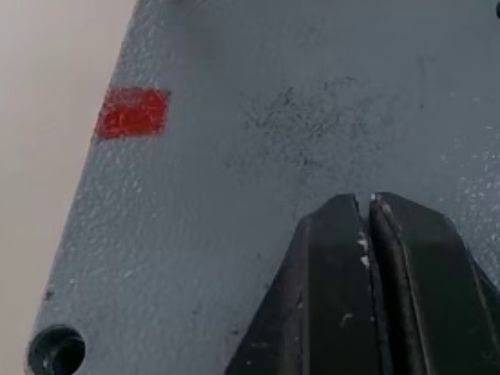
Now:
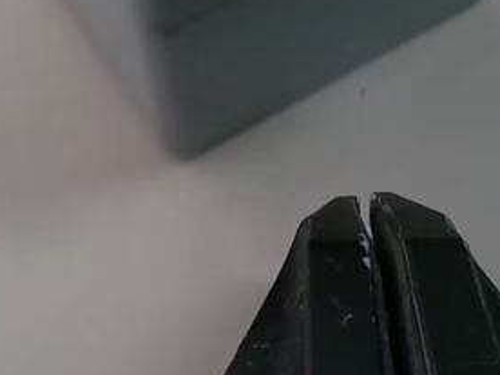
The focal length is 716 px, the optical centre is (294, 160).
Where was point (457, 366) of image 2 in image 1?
on the gripper
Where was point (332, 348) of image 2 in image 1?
on the gripper
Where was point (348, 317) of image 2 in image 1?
on the gripper
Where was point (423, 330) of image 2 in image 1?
on the gripper
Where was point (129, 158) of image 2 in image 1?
out of view
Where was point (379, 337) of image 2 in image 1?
on the gripper
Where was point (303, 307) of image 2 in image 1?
on the gripper
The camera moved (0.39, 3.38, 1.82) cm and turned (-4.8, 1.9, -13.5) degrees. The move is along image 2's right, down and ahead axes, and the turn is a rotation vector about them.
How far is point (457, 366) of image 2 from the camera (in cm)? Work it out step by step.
Match in image 1: it moves with the camera, so can't triangulate
Estimated depth: about 6.1 cm
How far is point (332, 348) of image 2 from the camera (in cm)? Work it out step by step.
Match in image 1: it moves with the camera, so can't triangulate
Estimated depth: about 6.3 cm
